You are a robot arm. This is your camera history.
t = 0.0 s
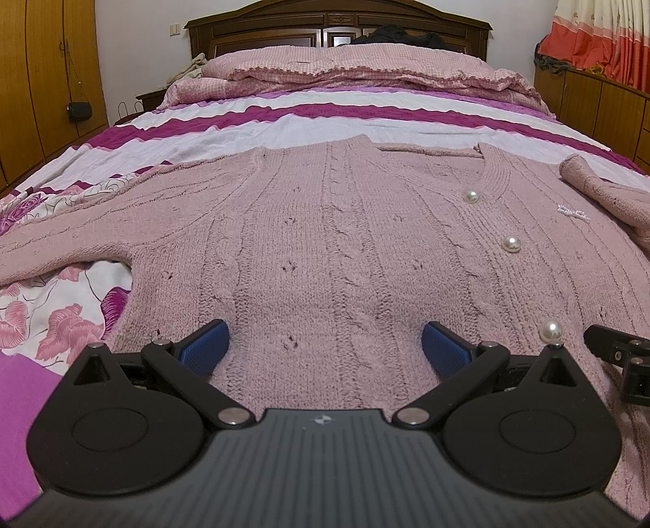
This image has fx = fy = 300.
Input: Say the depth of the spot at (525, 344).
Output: Maybe 115 mm.
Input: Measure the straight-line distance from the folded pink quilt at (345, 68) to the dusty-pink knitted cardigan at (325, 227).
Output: About 974 mm, straight-line.
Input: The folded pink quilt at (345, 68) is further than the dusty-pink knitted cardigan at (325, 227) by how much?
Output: 733 mm farther.
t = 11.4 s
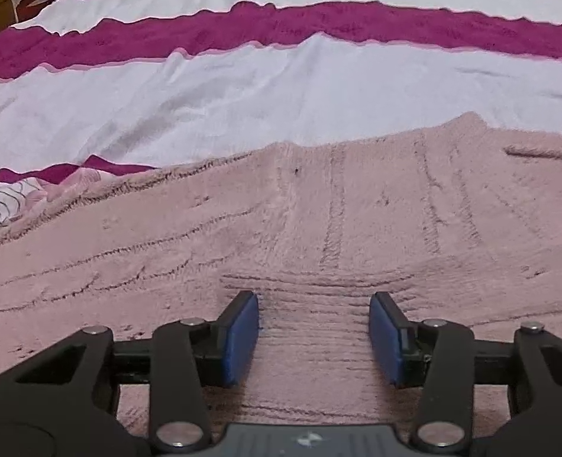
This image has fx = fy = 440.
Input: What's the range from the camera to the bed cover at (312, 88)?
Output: About 315 mm.
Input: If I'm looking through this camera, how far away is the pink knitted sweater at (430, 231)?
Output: 193 mm or so.
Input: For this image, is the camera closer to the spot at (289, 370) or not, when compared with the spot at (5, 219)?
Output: Yes
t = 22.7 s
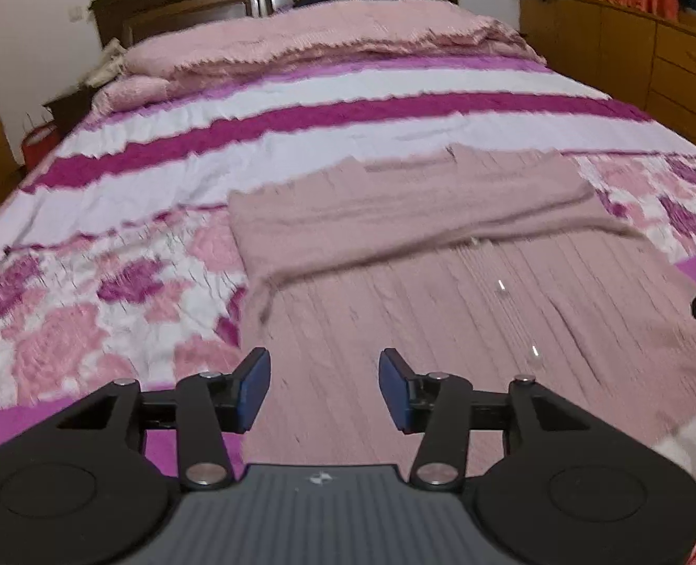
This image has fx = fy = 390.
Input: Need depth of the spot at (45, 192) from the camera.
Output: It's 568 mm away.
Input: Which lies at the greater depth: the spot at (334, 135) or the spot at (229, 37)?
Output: Looks like the spot at (229, 37).
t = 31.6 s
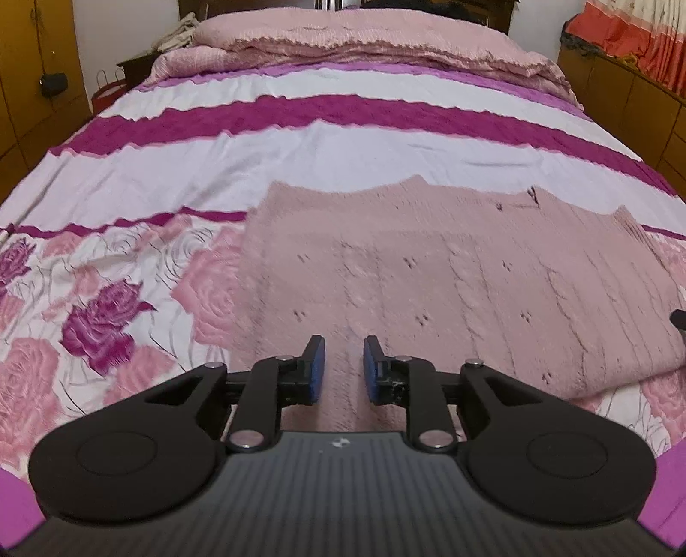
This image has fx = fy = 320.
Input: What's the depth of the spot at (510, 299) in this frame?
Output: I'd say 211 mm.
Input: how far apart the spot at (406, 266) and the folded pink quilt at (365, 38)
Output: 933 mm or so.
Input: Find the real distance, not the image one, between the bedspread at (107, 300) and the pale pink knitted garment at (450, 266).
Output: Around 279 mm.
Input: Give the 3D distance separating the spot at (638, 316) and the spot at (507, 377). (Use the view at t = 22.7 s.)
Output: About 156 mm apart.
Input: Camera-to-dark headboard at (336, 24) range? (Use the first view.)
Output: About 1577 mm from the camera.
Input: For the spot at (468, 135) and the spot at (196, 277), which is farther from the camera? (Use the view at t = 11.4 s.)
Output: I think the spot at (468, 135).
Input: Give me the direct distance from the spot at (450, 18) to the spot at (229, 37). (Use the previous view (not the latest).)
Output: Around 876 mm, point to point.
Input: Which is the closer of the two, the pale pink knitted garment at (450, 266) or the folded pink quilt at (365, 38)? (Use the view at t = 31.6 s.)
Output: That's the pale pink knitted garment.
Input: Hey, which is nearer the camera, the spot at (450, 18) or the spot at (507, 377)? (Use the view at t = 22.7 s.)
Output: The spot at (507, 377), it seems.
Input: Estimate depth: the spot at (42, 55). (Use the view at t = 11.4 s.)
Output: Maybe 475 mm.
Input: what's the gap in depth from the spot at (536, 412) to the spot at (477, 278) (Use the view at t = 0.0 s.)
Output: Roughly 101 mm farther from the camera.
